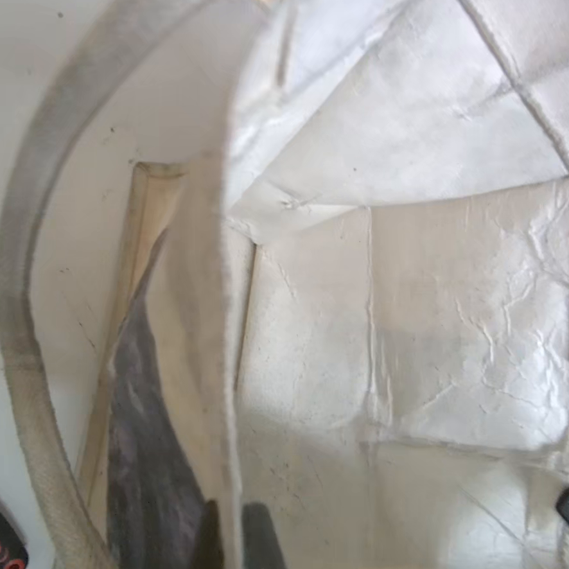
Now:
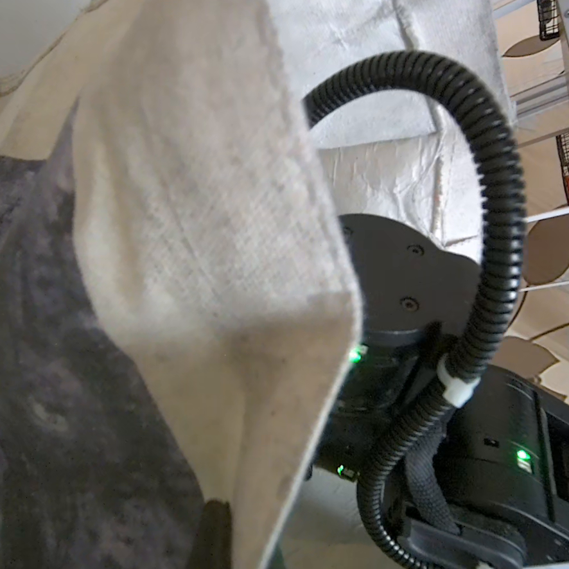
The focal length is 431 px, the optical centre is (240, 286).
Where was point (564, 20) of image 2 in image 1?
out of view
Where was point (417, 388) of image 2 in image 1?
moved
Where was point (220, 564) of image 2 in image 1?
on the gripper
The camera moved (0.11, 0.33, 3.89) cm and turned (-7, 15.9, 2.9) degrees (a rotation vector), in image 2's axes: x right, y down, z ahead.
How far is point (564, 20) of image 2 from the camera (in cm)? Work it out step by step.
In image 1: out of view, so can't triangulate
Depth by eye ≈ 38.3 cm
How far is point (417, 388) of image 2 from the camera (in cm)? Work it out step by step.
In image 1: it moved, so can't triangulate
Depth by eye ≈ 16.1 cm
